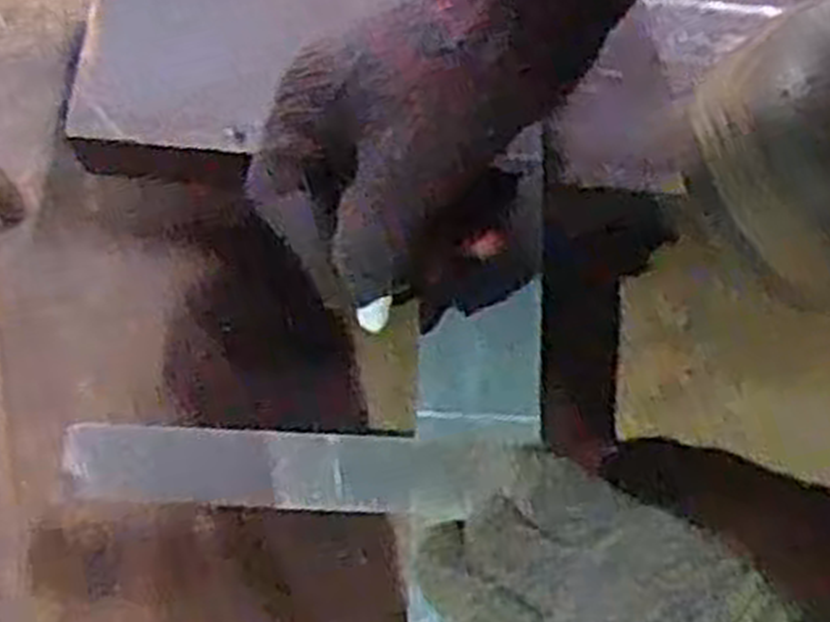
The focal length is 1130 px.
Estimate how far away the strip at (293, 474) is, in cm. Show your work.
Edge pixels: (62, 465), (507, 482)
True size ≈ 16.2 cm
Size in pixels = sqrt((507 - 62)^2 + (482 - 465)^2) = 445 px
Distance from the camera = focal length * true size / size in pixels = 1130 * 16.2 / 445 = 41.1 cm
